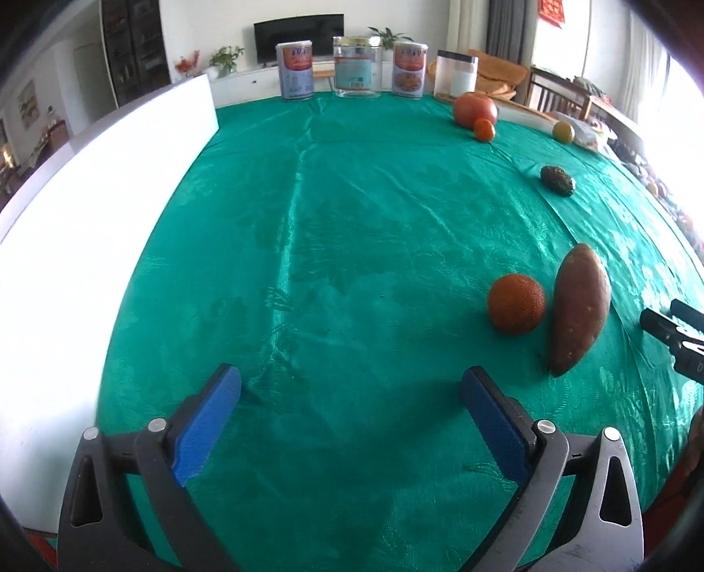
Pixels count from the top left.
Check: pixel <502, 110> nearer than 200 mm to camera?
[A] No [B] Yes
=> A
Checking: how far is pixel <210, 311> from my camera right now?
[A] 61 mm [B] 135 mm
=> B
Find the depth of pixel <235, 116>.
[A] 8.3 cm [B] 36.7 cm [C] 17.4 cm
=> B
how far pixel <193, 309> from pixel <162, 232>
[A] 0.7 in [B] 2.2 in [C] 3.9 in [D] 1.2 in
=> C
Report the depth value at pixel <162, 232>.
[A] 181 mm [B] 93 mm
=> A
